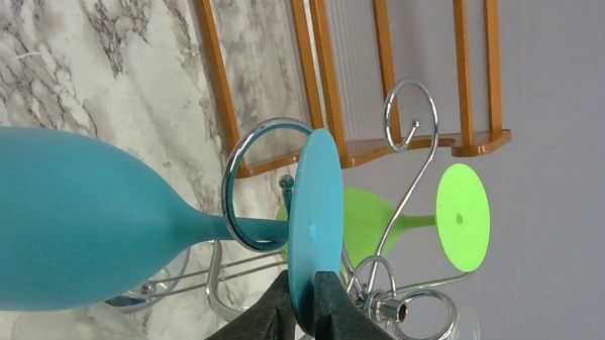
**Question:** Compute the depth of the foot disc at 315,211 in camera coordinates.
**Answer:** 14.9 cm.

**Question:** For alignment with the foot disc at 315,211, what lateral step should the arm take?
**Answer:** 0.4 cm to the right.

